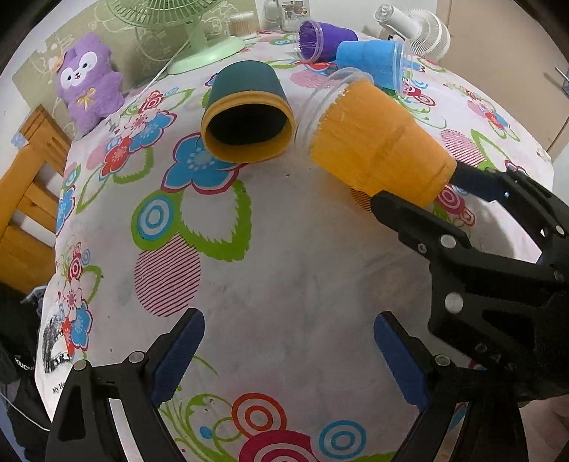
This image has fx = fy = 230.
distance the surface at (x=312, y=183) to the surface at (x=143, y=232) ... 135mm
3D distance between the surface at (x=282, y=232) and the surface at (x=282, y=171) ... 50mm
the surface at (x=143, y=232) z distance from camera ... 154mm
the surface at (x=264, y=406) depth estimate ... 94mm
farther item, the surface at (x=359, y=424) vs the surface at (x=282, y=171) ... The surface at (x=282, y=171)
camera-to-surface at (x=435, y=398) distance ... 44mm
